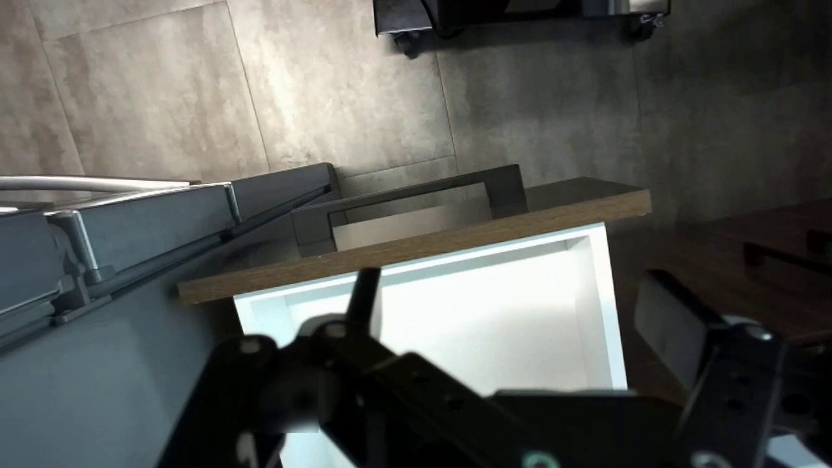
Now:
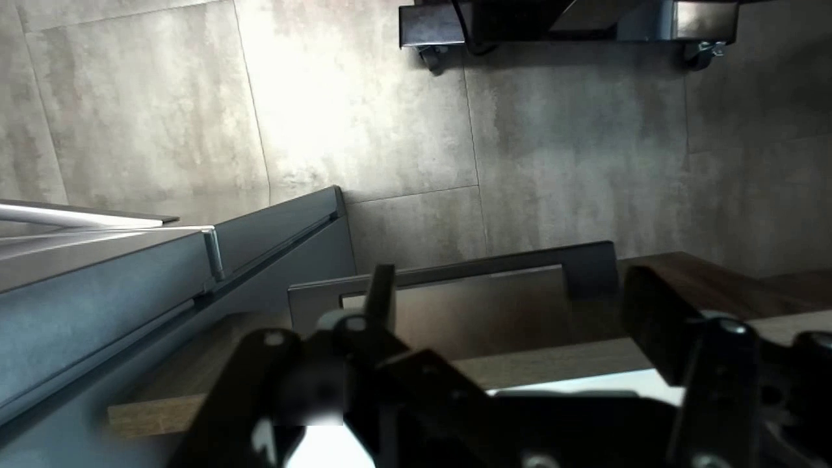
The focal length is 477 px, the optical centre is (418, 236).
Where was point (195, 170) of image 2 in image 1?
[201, 156]
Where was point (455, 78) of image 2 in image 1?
[428, 60]
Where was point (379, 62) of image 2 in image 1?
[359, 50]
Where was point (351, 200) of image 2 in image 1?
[342, 175]
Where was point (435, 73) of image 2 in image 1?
[410, 57]
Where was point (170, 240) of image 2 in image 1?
[202, 188]
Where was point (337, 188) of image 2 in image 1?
[329, 165]
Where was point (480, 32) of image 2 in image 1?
[445, 17]
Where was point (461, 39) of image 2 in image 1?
[429, 24]
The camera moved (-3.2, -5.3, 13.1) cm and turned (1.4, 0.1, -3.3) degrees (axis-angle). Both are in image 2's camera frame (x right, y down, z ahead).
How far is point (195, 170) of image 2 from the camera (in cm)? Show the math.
Match in image 1: (201, 156)
Lens distortion: small
Without the rotation = (201, 156) rotated by (-1.4, -0.1, 3.3) degrees = (206, 156)
Shift in y = 156 - 170 = -14 px
Pixels from centre = 156 - 236 = -80 px
Depth = (focal length * move down - pixels from centre * move ahead) / shift = (477 * (-5.3) - (-80) * 13.1) / (-14) = (-2528.1 - (-1048)) / (-14) = -1480.1 / (-14) = 105.7 cm
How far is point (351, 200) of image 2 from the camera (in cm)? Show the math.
Match in image 1: (342, 175)
Lens distortion: small
Without the rotation = (342, 175) rotated by (-1.4, -0.1, 3.3) degrees = (345, 183)
Shift in y = 183 - 200 = -17 px
Pixels from centre = 183 - 236 = -53 px
Depth = (focal length * move down - pixels from centre * move ahead) / shift = (477 * (-5.3) - (-53) * 13.1) / (-17) = (-2528.1 - (-694.3)) / (-17) = -1833.8 / (-17) = 107.9 cm
